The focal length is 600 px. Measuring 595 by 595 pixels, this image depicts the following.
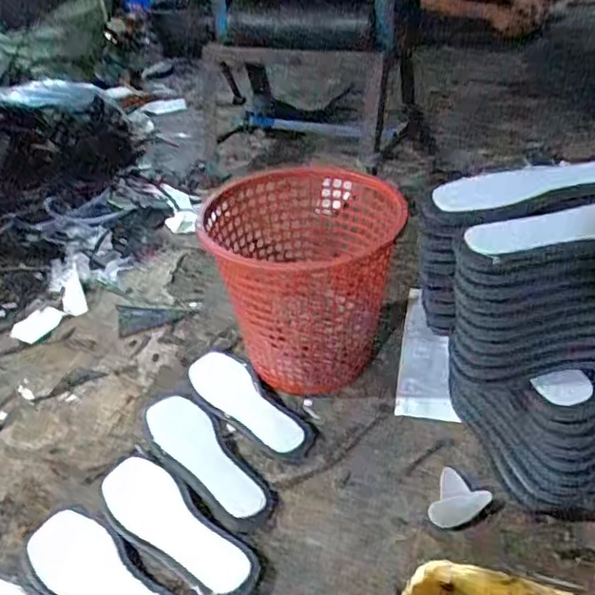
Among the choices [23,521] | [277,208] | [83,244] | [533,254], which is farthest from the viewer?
[83,244]

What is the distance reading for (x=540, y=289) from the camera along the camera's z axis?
0.55 meters

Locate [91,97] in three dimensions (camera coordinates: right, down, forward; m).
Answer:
(-0.539, -0.524, 1.580)

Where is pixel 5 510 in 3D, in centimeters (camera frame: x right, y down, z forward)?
(-34.7, 25.3, 71.5)

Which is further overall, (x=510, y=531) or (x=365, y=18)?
(x=365, y=18)

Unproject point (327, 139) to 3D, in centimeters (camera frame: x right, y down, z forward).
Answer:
(7.5, -39.6, 150.8)

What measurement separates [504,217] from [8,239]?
40.56 inches

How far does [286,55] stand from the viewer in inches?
66.01

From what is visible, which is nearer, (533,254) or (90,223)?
(533,254)

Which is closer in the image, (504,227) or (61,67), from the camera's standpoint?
(504,227)

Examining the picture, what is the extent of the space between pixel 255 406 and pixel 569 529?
393 millimetres

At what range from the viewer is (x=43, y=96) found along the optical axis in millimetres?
1684

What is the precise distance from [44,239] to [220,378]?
0.65m

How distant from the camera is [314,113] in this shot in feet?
6.60

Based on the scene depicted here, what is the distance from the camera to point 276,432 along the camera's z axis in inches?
30.10

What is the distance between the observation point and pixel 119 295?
1.08 metres

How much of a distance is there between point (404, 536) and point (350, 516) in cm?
6.3

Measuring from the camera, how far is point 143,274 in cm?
114.2

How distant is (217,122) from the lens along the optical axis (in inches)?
72.42

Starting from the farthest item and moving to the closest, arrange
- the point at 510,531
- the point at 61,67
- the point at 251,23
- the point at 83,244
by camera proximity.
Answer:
the point at 61,67, the point at 251,23, the point at 83,244, the point at 510,531

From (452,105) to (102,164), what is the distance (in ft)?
3.00

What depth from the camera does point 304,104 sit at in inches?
79.59

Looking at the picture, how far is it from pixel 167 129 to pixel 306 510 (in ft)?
5.02
